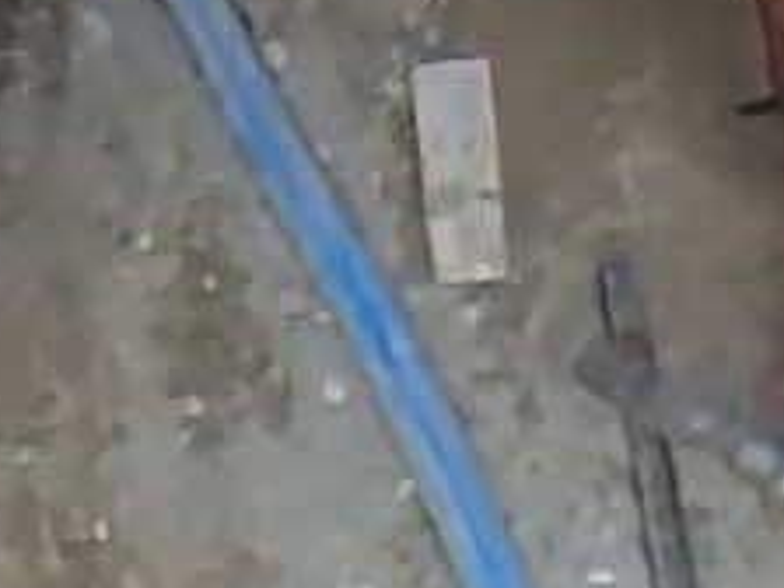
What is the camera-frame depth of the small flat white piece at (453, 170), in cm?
60.4
